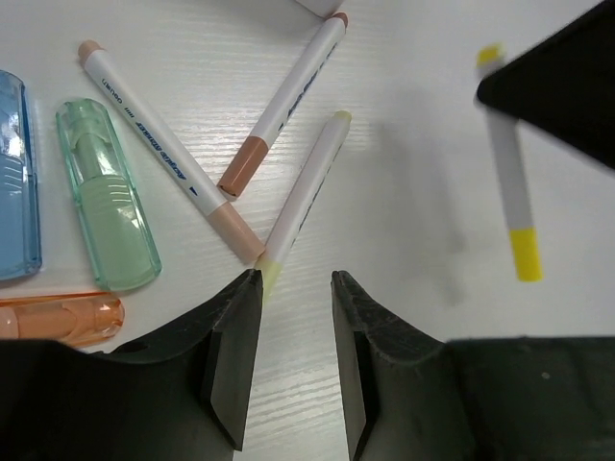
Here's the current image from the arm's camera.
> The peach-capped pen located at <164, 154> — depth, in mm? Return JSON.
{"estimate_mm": 173}
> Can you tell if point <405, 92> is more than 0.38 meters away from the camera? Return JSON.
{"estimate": false}
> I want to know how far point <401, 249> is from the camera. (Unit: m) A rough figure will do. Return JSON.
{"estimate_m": 0.22}
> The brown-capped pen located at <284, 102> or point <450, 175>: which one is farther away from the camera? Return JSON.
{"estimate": "point <450, 175>"}
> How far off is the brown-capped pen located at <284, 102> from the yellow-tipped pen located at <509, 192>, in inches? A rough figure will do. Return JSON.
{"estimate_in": 5}
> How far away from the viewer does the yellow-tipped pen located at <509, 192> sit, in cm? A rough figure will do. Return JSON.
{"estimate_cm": 19}
